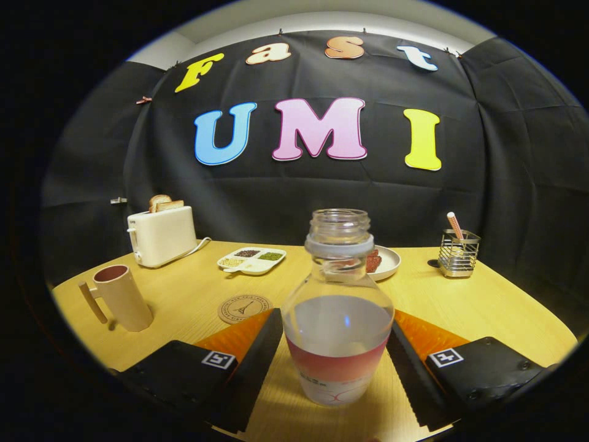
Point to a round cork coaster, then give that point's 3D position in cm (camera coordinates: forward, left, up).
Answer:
[245, 308], at (28.5, 8.4, -15.5)

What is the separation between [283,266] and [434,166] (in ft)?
2.153

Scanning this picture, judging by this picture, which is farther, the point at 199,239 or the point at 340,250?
the point at 199,239

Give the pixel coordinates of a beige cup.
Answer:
[120, 298]

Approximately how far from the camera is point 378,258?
1.428ft

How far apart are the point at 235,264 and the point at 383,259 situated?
0.359 metres

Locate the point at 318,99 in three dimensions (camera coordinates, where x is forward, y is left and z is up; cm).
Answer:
(64.6, -6.6, 54.6)

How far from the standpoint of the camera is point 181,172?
0.831 metres

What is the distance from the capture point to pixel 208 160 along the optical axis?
0.787m

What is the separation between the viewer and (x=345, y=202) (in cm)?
68.4

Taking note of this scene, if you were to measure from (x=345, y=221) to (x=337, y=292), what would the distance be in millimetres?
44

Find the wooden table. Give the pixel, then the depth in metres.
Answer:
(488,307), 0.185 metres

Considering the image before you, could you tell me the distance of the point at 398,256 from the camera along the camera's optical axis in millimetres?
418

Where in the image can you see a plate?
[387, 263]

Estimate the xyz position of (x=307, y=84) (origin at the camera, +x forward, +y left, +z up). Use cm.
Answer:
(64.4, -1.6, 64.4)

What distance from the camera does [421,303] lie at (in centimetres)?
25.8

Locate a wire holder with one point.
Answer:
[459,253]

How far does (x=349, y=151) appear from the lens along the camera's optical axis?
0.653 metres

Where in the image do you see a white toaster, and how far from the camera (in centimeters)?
(162, 235), 47.6 centimeters

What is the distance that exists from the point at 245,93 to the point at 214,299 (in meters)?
0.897

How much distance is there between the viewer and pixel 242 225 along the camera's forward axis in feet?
2.587

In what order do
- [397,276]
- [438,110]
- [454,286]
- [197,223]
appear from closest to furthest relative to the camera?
[454,286] → [397,276] → [438,110] → [197,223]

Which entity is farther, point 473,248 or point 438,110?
point 438,110
